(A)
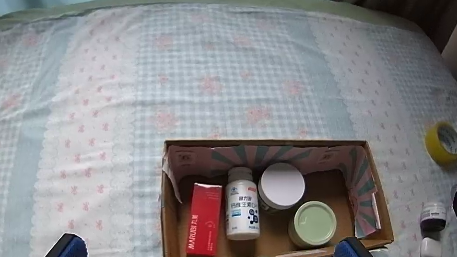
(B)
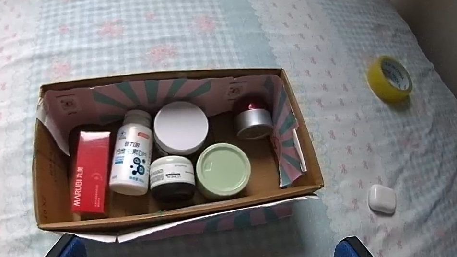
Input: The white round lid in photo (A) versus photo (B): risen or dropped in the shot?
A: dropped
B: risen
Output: A
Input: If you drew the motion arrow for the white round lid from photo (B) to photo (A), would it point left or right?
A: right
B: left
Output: A
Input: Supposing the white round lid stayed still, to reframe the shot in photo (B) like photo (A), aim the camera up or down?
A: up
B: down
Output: A
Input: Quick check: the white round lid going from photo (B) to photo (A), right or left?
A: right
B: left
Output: A
